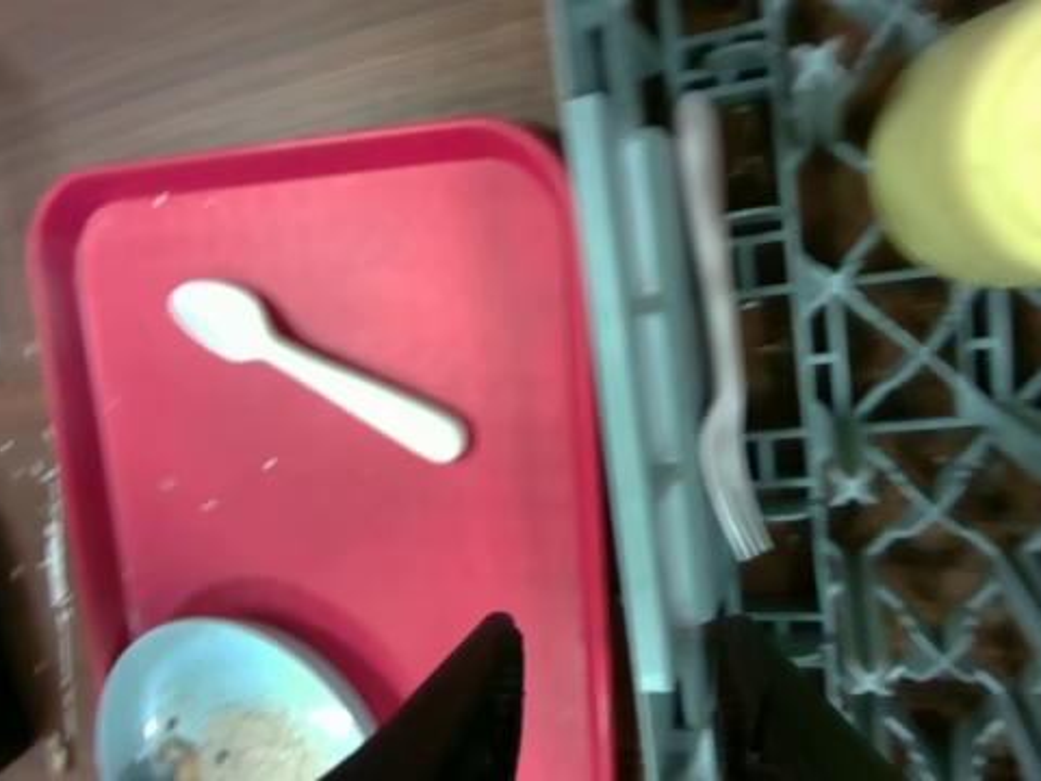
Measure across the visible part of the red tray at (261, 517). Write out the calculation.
Real size ~ 25.7 cm
Edges: (288, 143), (354, 684)
Size in pixels = sqrt((354 - 288)**2 + (684 - 143)**2) = 545 px
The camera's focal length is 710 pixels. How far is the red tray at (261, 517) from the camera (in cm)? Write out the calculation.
Depth = focal length * real size / size in pixels = 710 * 25.7 / 545 = 33.5 cm
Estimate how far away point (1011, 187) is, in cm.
13.5
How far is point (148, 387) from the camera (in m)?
0.359
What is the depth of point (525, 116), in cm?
28.2
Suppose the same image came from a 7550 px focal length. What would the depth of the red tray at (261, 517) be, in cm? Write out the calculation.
Depth = focal length * real size / size in pixels = 7550 * 25.7 / 545 = 356.0 cm
